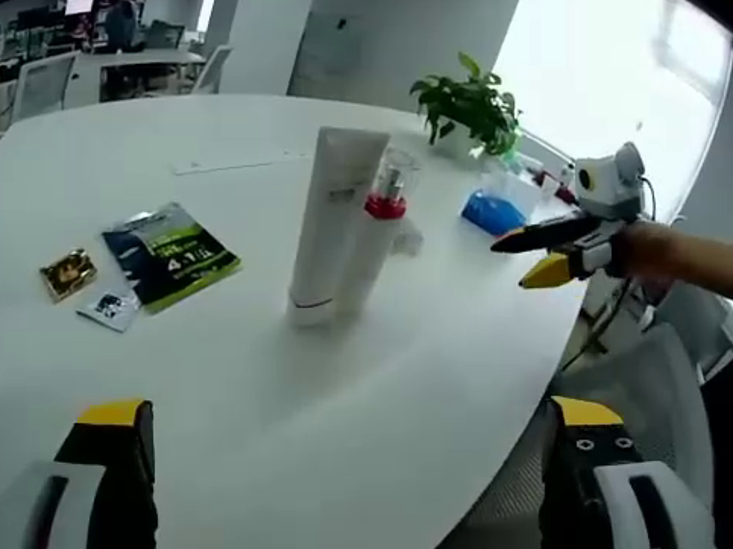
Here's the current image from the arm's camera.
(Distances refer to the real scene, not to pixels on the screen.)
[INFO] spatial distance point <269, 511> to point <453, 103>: 1.079 meters
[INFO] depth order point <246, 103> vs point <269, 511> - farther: Point <246, 103>
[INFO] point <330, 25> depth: 2.783 meters
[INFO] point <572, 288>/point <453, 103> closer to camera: Point <572, 288>
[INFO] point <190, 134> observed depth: 0.566 meters
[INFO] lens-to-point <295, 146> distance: 0.661 meters
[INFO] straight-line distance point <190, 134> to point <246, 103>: 0.385 meters
